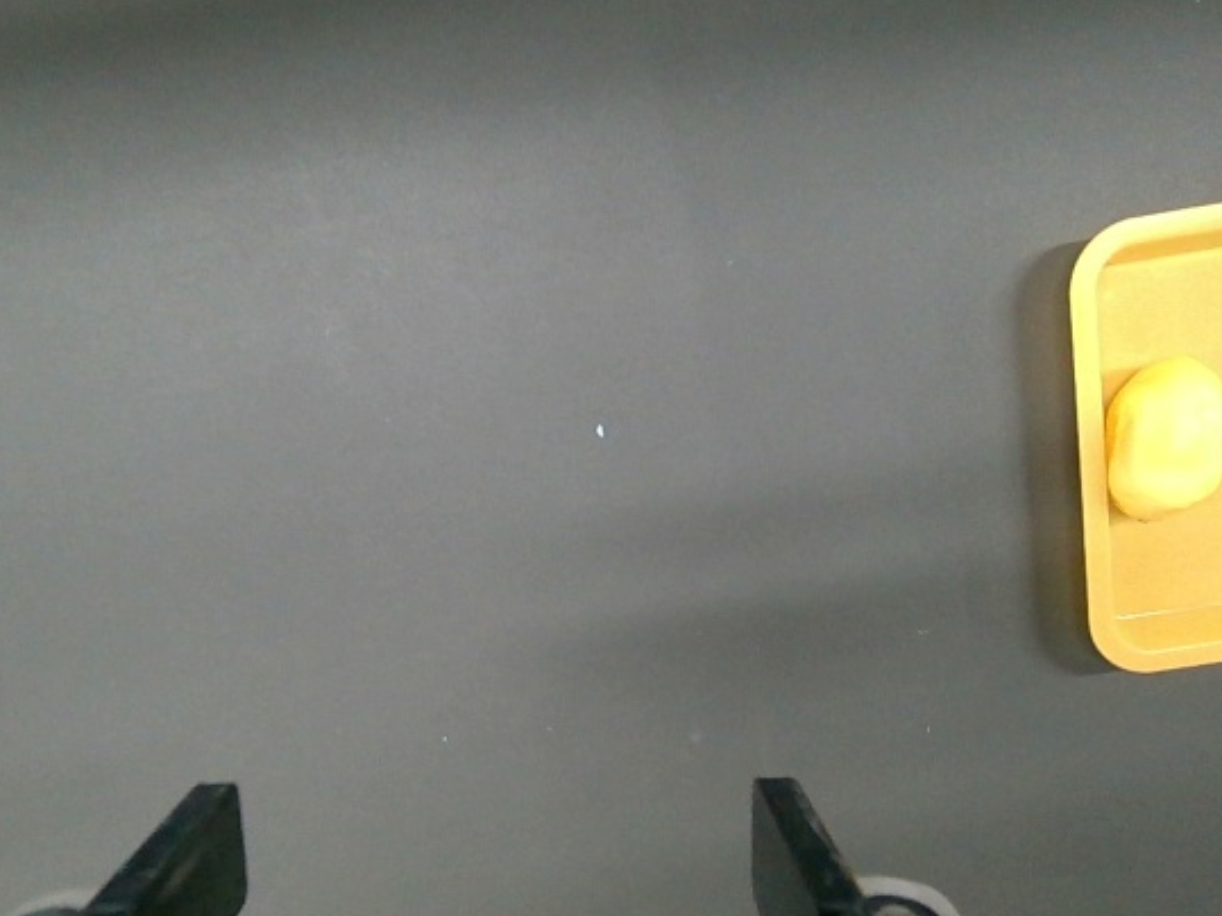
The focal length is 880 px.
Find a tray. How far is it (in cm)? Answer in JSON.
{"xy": [1166, 282], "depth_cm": 50.1}
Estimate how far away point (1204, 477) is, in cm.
47.4
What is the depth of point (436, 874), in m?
0.573
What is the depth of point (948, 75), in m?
0.487
